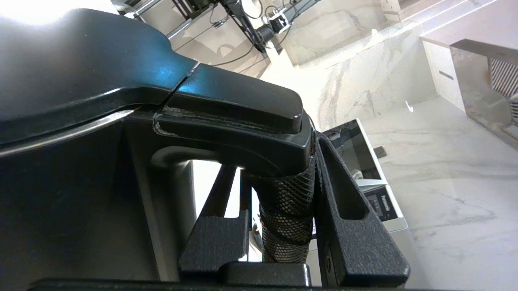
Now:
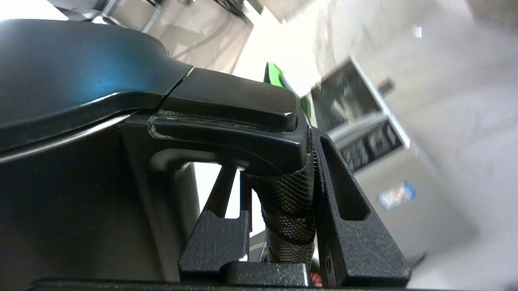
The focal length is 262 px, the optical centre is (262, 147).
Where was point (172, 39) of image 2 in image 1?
[190, 52]
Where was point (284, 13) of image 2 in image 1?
[299, 60]
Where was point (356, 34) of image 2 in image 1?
[360, 97]
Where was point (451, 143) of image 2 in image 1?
[429, 222]
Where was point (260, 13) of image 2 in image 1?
[278, 53]
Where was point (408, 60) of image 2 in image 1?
[402, 133]
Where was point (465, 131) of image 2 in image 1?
[443, 214]
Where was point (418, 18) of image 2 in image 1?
[417, 99]
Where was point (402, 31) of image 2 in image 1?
[401, 106]
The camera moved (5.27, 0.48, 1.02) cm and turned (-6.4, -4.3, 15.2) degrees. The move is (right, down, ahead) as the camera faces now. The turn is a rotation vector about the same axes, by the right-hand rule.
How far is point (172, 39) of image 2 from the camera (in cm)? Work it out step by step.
Match in image 1: (190, 52)
Lens distortion: small
With the camera's turn undone = (190, 52) rotated by (6.4, 4.3, -15.2) degrees = (181, 41)
Disparity in x = 181 - 172 = 9 px, too small to triangulate
Depth by eye: about 143.8 cm
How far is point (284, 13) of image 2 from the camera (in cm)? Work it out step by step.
Match in image 1: (299, 60)
Lens distortion: small
With the camera's turn undone = (299, 60) rotated by (6.4, 4.3, -15.2) degrees = (292, 15)
Disparity in x = 292 - 284 = 8 px, too small to triangulate
Depth by eye: about 189.7 cm
